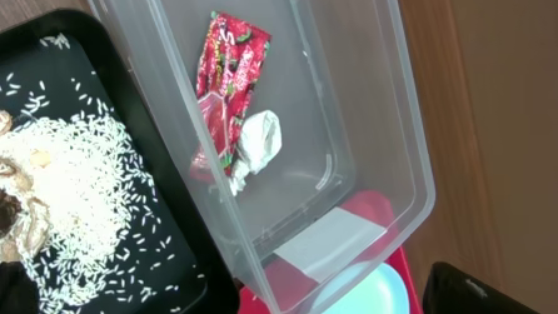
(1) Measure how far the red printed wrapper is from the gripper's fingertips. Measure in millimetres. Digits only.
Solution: 264
